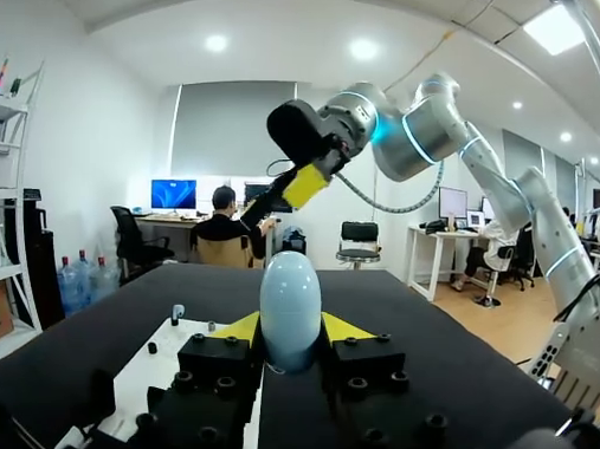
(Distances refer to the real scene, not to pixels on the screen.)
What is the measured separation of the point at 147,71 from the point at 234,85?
1156mm

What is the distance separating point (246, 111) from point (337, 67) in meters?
1.213

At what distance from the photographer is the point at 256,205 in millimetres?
307

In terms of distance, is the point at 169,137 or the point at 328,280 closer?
the point at 328,280

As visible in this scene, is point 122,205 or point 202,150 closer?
point 122,205

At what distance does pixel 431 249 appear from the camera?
8.543ft

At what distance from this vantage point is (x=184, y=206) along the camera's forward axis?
8.744 ft

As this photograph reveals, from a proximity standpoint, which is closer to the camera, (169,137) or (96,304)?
(96,304)

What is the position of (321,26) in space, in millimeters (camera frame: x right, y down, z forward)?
(204, -1701, 1642)

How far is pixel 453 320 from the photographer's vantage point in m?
0.369

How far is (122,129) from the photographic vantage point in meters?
2.066

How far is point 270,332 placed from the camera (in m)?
0.091

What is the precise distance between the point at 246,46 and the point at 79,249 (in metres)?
2.501

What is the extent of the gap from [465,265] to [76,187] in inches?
172.12

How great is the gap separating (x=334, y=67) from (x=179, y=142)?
6.838 ft

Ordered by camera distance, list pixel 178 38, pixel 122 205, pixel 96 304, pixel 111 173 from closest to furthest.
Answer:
pixel 96 304, pixel 178 38, pixel 111 173, pixel 122 205

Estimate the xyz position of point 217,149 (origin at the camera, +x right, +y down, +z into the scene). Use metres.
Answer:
(-0.995, -0.908, 2.798)

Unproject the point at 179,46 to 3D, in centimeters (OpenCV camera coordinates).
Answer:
(-117.4, -176.4, 178.1)

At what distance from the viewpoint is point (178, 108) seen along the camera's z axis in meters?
2.743

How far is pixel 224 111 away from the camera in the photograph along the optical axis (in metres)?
2.772

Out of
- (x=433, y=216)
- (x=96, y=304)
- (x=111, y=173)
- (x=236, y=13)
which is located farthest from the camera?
(x=433, y=216)

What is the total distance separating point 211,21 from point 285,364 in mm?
2377

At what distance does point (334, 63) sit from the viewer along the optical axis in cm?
226.4
